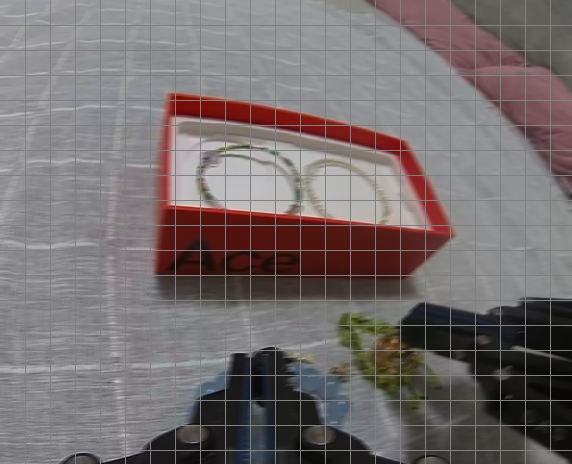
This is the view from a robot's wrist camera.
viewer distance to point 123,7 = 0.373m
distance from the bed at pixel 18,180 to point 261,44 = 0.346m
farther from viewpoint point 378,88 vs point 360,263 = point 378,88
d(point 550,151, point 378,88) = 0.455m
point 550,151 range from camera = 0.574m
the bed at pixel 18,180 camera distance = 0.176m
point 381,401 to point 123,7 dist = 0.534m
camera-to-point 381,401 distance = 0.180m
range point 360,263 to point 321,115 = 0.188m
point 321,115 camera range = 0.343m
